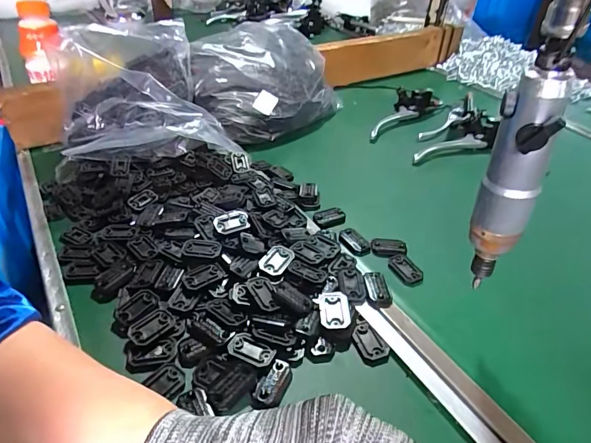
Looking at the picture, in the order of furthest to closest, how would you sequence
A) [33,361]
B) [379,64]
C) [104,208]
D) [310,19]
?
[310,19] > [379,64] > [104,208] > [33,361]

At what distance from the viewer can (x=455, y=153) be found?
69.7 centimetres

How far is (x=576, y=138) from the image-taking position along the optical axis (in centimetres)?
79.1

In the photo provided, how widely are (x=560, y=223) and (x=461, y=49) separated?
50.5cm

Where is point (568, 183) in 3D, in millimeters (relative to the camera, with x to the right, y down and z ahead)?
(520, -72, 778)

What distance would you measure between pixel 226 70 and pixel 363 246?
0.38 m

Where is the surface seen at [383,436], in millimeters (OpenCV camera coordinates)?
(39, 96, 183)

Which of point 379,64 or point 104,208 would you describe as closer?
point 104,208

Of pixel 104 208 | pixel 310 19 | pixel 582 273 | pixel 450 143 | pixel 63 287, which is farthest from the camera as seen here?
pixel 310 19

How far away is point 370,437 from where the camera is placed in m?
0.18

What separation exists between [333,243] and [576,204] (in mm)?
572

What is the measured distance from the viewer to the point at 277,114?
67.9cm

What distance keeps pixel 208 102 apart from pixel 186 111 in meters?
0.06

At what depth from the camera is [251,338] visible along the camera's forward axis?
0.38m

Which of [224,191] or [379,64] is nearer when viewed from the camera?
[224,191]

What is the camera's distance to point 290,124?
2.322ft

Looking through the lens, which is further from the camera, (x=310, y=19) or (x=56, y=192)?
(x=310, y=19)

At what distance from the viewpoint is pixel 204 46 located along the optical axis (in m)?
0.67

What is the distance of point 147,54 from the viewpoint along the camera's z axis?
2.077 feet

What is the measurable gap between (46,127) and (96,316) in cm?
36.9

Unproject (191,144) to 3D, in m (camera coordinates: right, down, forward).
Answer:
(-0.146, -0.109, 0.576)

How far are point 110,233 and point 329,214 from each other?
270mm

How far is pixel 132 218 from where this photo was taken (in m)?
0.51
